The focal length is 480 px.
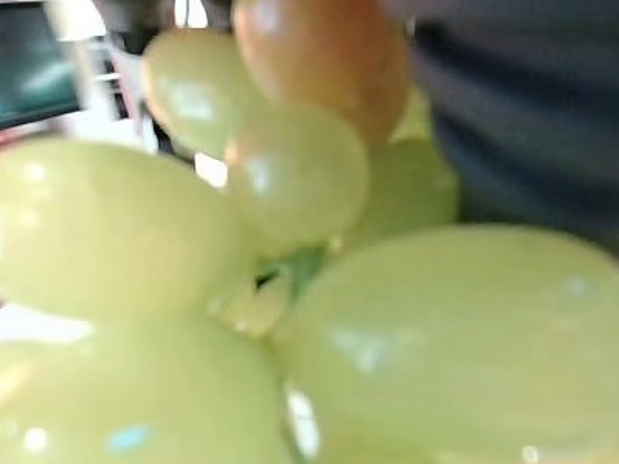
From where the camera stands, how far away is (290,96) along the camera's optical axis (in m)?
0.07

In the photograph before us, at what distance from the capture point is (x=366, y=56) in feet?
0.23

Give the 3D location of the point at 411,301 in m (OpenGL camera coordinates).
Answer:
(0.013, -0.009, -0.062)

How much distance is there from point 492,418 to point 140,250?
51 mm

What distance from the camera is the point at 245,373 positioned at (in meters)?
0.07

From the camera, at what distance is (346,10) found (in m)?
0.07

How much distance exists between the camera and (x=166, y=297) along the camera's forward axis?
6.9cm

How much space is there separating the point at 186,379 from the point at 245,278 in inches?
0.76

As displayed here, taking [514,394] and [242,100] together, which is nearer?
[514,394]

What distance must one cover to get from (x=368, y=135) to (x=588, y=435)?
0.172 feet

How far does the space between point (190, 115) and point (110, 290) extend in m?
0.04

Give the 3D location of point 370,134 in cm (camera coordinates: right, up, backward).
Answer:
(1.0, 1.6, -7.9)

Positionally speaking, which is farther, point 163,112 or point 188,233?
point 163,112

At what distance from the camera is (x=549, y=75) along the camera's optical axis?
5.4 centimetres

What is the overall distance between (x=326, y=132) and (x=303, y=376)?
0.04 meters

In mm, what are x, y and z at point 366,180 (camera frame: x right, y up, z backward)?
(9, 8, -74)

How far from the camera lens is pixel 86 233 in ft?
0.21

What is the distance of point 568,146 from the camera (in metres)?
0.06

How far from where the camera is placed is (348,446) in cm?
7.0

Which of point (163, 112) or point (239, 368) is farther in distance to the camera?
point (163, 112)

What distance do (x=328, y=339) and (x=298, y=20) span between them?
0.146 ft
